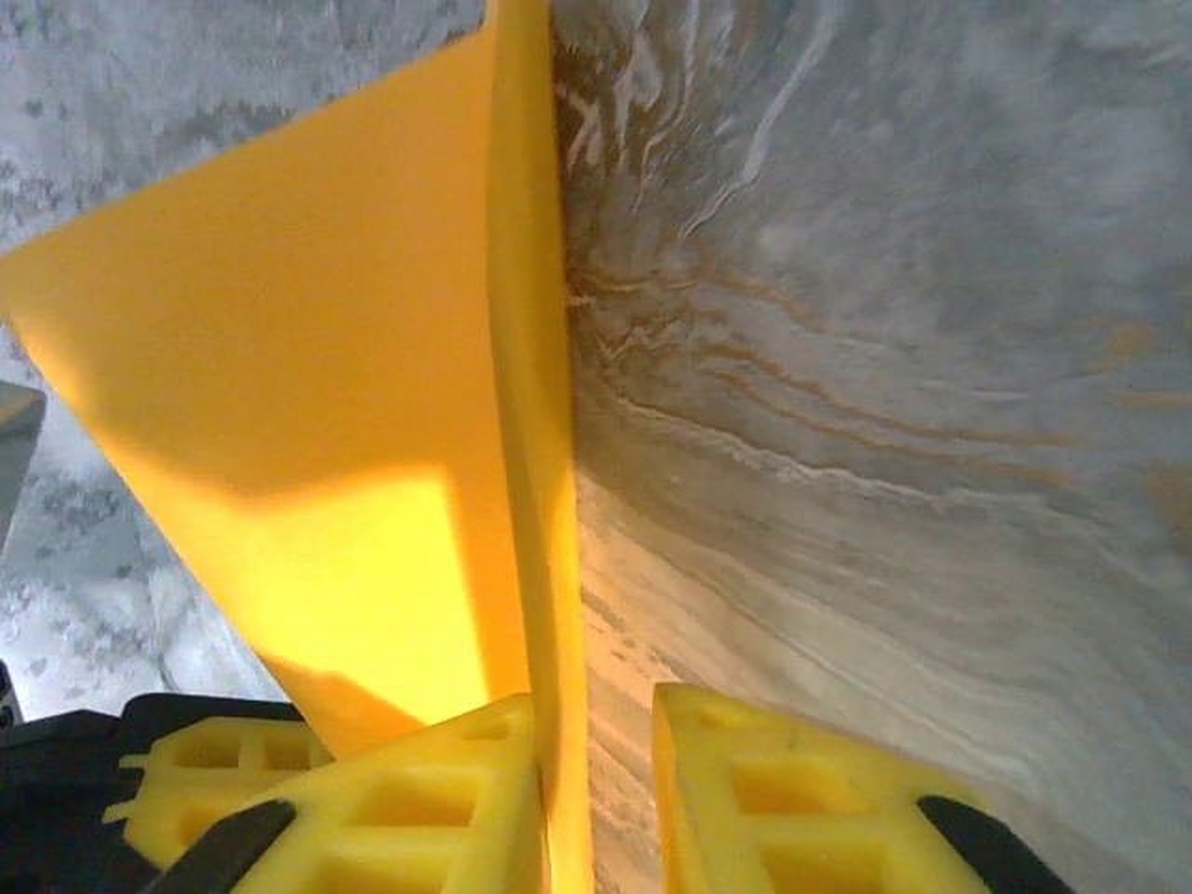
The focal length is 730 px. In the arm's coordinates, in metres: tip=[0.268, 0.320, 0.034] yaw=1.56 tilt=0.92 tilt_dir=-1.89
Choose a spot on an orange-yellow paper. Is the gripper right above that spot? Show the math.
Orange-yellow paper: at (375, 451)
Where the gripper would land: (699, 679)
Offset right in the image ≈ -0.056 m
Offset up in the image ≈ 0.028 m
Image right, in the arm's axes = (cos(yaw), sin(yaw)) = (cos(1.56), sin(1.56)) = (0.011, 1.000)
Image up, in the arm's axes = (-sin(yaw), cos(yaw)) = (-1.000, 0.011)
Move = offset right * image right + offset up * image up = -0.056 * (0.011, 1.000) + 0.028 * (-1.000, 0.011) = (-0.029, -0.056) m
Target = tip + move = (0.268, 0.320) + (-0.029, -0.056) = (0.239, 0.264) m
Length of the move = sqrt((-0.029)^2 + (-0.056)^2) = 0.063 m
Lined up (within 0.02 m)? 0.063 >= 0.02, so no
